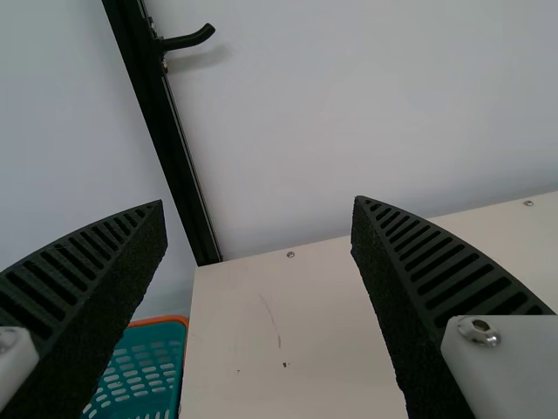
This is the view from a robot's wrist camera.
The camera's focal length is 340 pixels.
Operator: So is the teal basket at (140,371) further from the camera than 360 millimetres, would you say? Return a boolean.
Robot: True
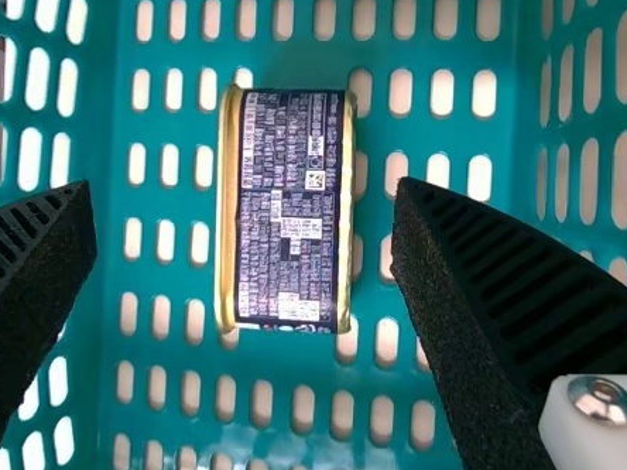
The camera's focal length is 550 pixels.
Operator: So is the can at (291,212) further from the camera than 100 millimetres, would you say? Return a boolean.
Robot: True
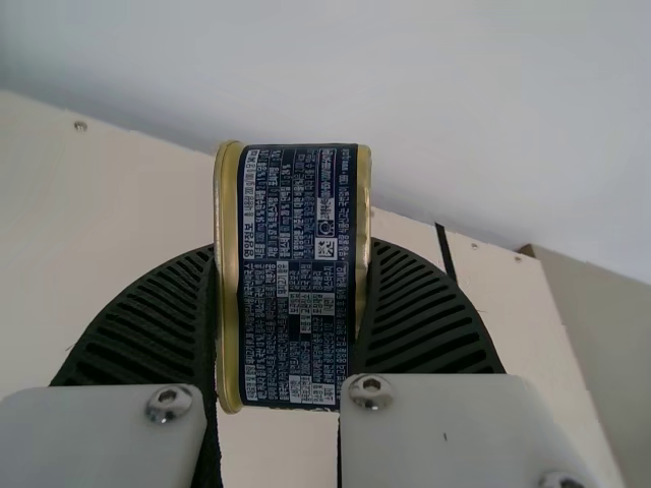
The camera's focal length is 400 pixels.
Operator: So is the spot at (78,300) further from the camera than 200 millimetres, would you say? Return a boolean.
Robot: True
